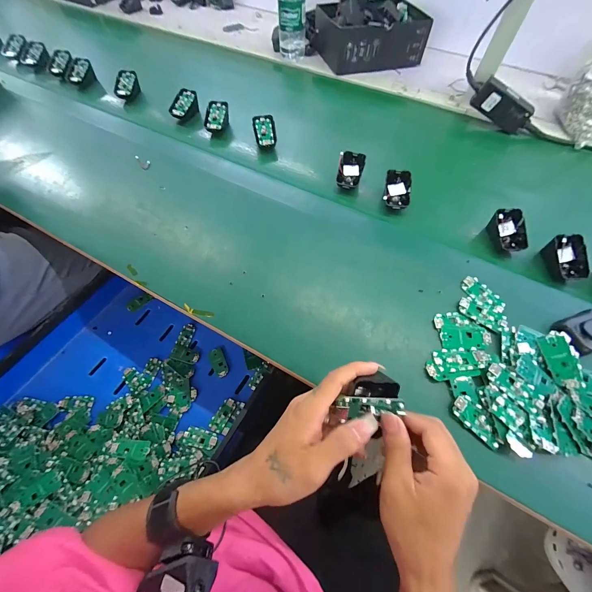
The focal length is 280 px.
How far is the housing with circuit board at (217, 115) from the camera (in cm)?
59.8
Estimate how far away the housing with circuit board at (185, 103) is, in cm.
62.6
